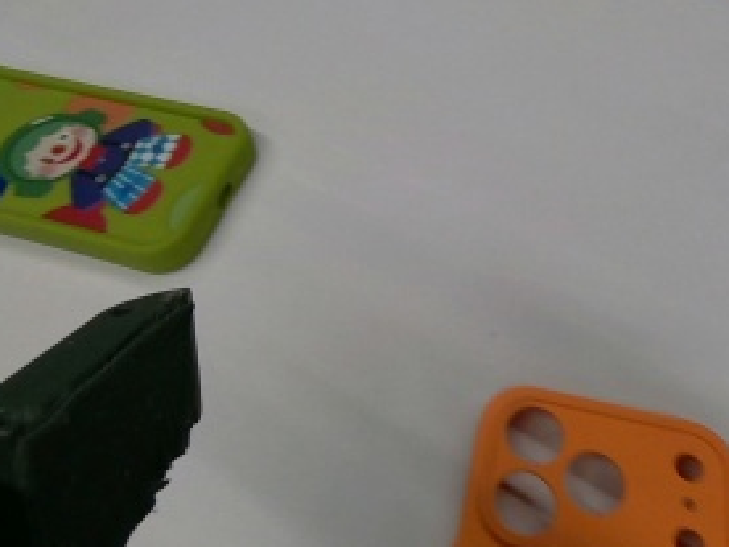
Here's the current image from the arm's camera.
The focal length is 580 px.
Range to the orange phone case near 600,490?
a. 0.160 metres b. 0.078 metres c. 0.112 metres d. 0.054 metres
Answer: a.
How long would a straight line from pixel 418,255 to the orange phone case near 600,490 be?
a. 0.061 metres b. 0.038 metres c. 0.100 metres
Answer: c.
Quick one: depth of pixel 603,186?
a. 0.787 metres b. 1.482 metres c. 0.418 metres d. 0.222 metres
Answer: d.
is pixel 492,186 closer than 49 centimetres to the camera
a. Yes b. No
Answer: a.
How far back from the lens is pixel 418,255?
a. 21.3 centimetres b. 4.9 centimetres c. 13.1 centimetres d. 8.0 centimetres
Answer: a.
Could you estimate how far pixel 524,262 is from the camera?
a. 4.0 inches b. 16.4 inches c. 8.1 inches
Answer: c.
